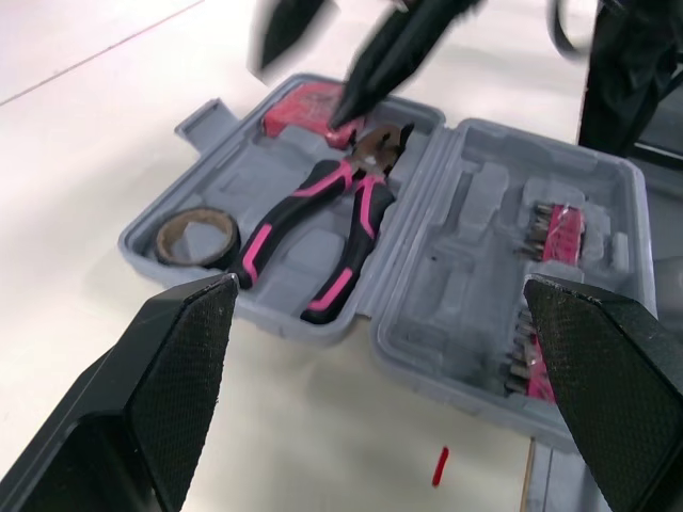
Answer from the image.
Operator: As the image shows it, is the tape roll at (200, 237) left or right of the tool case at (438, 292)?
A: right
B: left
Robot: B
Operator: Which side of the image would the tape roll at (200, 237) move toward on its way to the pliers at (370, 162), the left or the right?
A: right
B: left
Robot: A
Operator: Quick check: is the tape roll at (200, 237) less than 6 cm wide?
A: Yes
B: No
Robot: A
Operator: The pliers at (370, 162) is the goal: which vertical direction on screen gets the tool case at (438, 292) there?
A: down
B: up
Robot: B
